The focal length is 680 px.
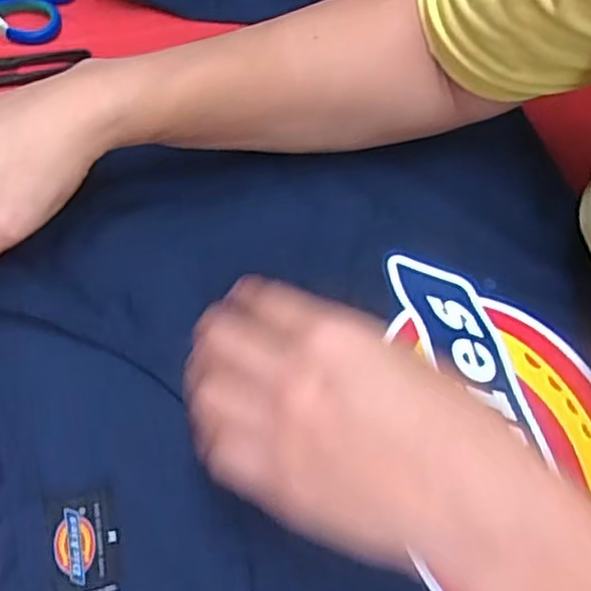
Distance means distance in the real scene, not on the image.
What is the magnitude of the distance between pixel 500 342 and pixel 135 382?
0.191 meters

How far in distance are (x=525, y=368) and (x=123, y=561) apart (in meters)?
0.221

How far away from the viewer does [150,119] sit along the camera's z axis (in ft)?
1.020

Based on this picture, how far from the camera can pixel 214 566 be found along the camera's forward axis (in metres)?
0.311

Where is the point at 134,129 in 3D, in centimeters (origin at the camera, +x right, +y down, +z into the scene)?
(-7.8, -7.9, 31.0)

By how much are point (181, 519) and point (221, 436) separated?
0.224 feet

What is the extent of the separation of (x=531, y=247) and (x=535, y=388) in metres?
0.083

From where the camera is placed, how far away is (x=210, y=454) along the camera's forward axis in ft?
0.892

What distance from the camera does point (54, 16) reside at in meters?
0.432

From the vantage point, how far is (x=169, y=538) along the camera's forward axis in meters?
0.310

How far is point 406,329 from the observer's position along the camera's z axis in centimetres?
37.2

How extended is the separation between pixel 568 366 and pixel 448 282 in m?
0.072

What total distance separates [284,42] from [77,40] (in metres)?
0.174

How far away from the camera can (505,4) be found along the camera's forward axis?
304 mm

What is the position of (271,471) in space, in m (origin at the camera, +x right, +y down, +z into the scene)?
(-0.011, 0.062, 0.255)

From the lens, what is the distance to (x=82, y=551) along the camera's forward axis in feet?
0.976

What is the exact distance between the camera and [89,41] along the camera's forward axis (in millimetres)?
433

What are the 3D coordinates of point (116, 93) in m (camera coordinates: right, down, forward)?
(-0.084, -0.094, 0.299)
